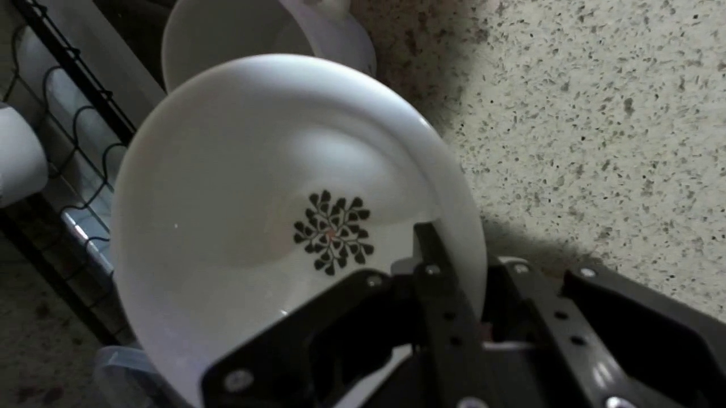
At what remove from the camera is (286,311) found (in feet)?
0.674

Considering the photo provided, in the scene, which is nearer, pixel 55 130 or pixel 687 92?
pixel 687 92

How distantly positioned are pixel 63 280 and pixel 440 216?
0.426m

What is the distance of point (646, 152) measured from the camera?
24.9 cm

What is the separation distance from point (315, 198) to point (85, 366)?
375mm

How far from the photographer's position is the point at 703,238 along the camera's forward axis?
0.257 meters

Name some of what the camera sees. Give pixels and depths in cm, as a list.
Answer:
- bowl (226, 170): 18.2 cm

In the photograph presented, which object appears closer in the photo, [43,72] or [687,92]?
[687,92]

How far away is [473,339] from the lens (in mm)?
90

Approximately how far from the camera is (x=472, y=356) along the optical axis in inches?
3.27

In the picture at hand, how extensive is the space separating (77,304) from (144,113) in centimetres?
22.8

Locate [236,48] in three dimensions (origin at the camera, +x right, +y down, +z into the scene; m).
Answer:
(-0.079, -0.095, 0.253)

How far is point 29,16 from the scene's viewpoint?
0.285 m

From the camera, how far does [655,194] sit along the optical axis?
0.840ft

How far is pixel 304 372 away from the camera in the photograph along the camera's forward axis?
3.47 inches

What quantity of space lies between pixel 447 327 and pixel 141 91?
31.3 cm

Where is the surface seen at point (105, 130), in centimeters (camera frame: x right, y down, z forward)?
(-20.5, -5.9, 32.8)

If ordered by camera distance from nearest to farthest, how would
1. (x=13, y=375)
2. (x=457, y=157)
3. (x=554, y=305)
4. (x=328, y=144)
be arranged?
(x=554, y=305) → (x=328, y=144) → (x=457, y=157) → (x=13, y=375)
